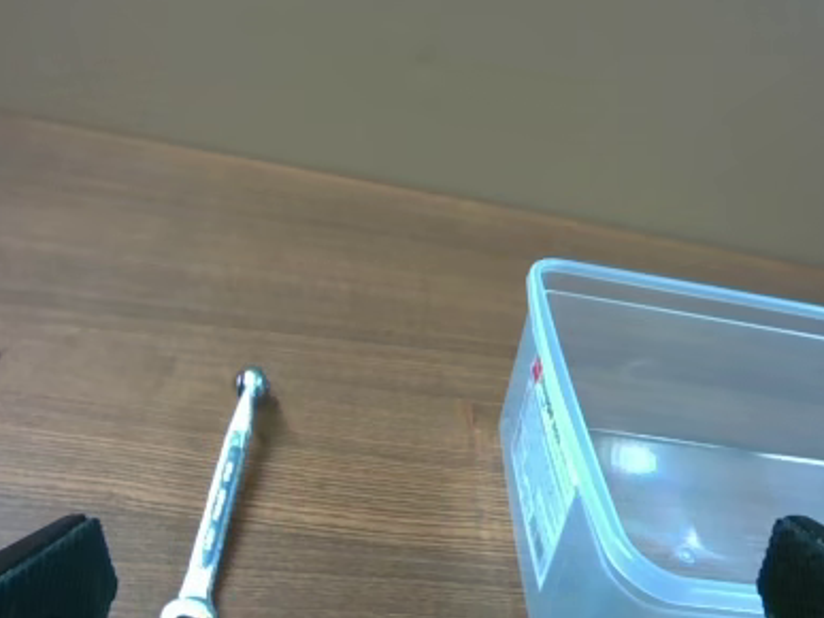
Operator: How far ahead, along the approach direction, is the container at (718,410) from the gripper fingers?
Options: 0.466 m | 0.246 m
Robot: 0.246 m
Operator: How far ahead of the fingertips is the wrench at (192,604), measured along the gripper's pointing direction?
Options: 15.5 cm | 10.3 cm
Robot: 10.3 cm
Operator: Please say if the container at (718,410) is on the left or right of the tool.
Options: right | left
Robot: right
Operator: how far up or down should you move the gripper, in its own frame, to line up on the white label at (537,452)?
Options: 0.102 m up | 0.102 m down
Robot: 0.102 m down
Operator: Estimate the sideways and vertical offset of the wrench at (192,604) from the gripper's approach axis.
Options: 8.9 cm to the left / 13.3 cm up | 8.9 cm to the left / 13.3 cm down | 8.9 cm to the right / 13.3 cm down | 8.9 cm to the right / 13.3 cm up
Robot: 8.9 cm to the left / 13.3 cm down
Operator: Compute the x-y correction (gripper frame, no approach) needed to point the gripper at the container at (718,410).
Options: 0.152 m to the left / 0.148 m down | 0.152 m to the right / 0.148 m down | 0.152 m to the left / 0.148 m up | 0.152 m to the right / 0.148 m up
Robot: 0.152 m to the right / 0.148 m down
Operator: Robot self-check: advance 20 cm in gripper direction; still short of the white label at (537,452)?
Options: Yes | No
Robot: No
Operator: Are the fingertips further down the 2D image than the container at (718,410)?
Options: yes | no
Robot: yes
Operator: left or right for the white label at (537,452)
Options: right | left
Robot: right
